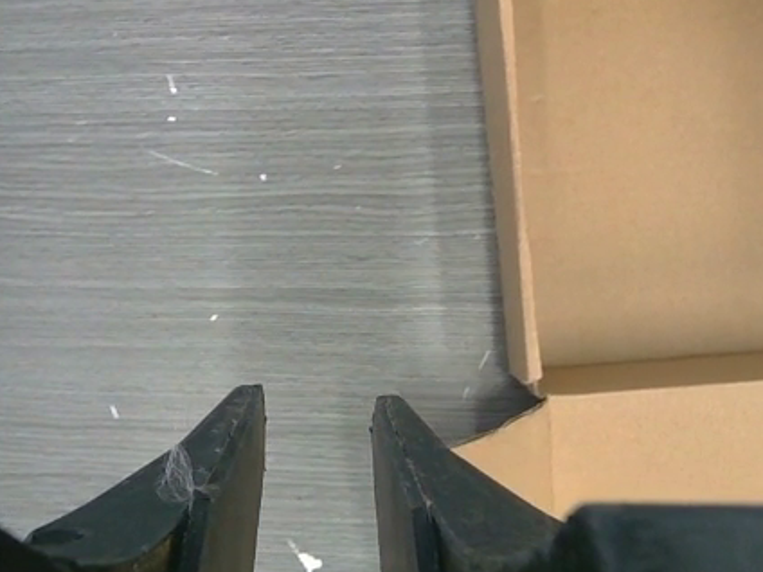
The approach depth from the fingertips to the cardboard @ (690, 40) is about 22 cm.
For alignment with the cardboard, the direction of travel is right.
